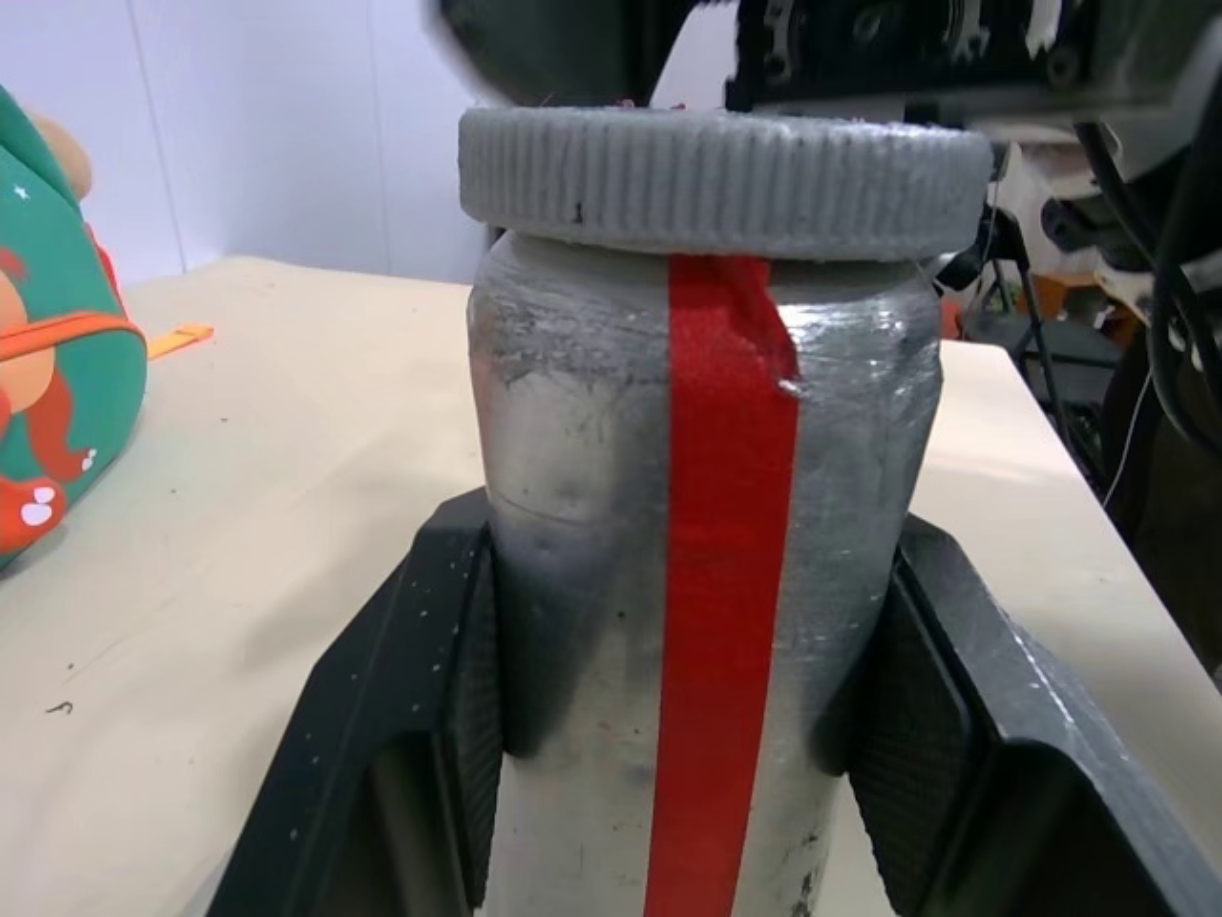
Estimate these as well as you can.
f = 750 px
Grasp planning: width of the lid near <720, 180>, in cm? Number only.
1.1
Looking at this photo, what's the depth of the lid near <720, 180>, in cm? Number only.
5.7
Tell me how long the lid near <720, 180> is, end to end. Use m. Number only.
0.045
